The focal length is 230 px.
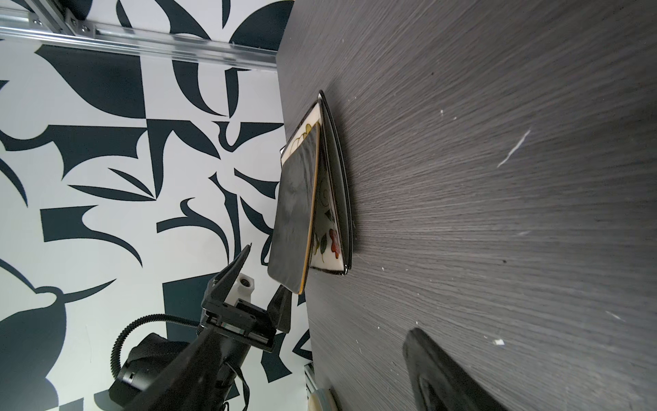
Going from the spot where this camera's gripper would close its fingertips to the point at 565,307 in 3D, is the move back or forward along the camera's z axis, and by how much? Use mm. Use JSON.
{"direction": "forward", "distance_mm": 26}

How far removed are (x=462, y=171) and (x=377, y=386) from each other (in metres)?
0.266

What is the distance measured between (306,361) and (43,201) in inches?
24.82

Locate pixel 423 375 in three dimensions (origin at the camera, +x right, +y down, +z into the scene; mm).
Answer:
(38, 54, 79)

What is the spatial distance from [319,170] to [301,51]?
0.234 m

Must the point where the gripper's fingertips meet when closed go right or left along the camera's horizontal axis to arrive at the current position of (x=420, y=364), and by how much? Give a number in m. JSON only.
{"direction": "right", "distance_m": 0.039}

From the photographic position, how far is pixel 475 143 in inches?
6.05

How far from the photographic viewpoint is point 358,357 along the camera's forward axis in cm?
32.7

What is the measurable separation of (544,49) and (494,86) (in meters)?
0.024

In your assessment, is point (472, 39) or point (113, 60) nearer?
point (472, 39)

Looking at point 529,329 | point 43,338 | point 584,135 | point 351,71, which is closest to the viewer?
point 584,135

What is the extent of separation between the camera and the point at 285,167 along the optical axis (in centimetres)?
39.2

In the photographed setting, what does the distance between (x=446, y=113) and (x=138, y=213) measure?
55.5 cm

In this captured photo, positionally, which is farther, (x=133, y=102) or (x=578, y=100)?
(x=133, y=102)

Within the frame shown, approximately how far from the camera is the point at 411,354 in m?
0.088

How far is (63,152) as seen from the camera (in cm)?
43.5

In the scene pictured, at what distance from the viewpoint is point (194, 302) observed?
0.502m

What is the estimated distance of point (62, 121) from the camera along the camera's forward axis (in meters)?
0.437

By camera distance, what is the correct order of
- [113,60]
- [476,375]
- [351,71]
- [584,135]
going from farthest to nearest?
[113,60], [351,71], [476,375], [584,135]

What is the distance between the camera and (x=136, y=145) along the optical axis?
18.91 inches

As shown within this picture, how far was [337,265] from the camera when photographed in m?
0.291

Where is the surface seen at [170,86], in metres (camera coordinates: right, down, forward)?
(-0.319, -0.253, 0.511)

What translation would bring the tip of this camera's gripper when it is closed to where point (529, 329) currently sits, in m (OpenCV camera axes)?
(0.129, 0.016, 0.042)

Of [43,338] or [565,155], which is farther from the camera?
[43,338]

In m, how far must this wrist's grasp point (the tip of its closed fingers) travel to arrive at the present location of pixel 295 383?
0.603

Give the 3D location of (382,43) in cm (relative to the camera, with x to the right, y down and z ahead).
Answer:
(6.6, -15.0, 22.4)

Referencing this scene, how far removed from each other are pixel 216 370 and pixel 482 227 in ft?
0.559
